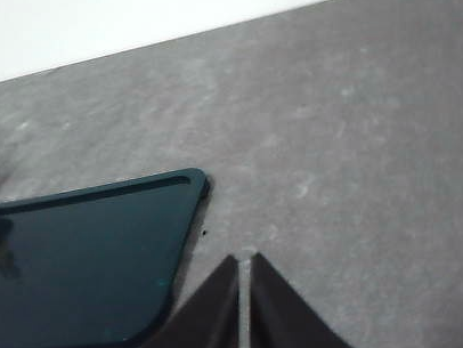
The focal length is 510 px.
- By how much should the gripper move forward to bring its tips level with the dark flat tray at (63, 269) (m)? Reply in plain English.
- 0.202 meters forward.
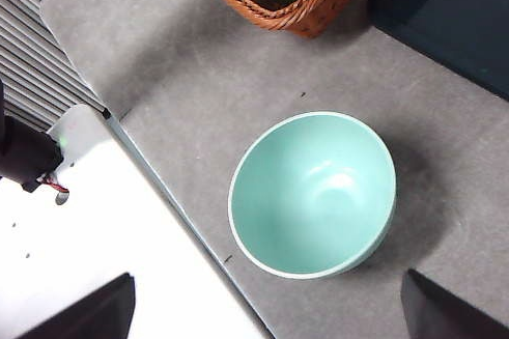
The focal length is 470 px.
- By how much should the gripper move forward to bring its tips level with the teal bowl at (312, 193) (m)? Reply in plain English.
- 0.236 meters forward.
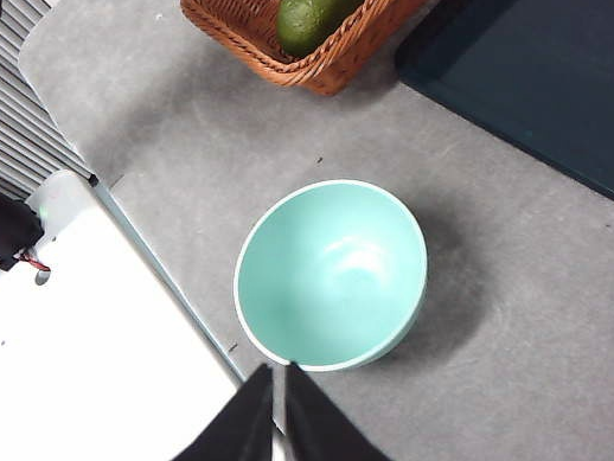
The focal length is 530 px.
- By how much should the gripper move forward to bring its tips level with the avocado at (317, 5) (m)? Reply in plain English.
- 0.330 meters forward.
